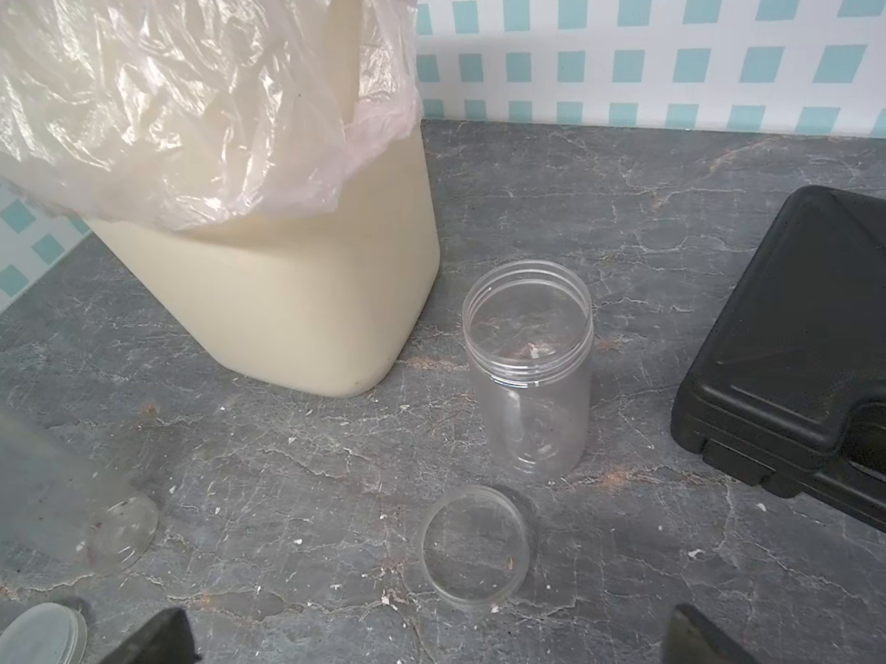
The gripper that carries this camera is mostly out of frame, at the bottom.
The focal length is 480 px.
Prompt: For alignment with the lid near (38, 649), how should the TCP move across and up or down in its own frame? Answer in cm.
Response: Left 24.8 cm, down 19.1 cm.

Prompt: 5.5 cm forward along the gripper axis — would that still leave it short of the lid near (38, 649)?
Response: Yes.

